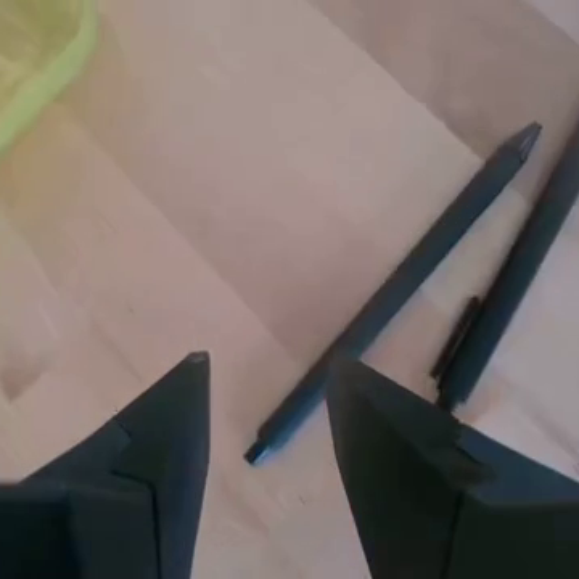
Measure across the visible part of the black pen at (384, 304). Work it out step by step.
Actual span ≈ 14.9 cm
Endpoints: (250, 462), (538, 124)
Apparent span = √((538 − 250)² + (462 − 124)²) = 444 px
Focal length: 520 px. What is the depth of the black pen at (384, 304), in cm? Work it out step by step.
Depth = focal length × actual span / apparent span = 520 × 14.9 / 444 = 17.5 cm
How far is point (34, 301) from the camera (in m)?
0.20
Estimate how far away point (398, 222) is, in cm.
17.8
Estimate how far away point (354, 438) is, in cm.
8.7
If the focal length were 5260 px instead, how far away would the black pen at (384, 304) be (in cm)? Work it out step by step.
Depth = focal length × actual span / apparent span = 5260 × 14.9 / 444 = 176.5 cm
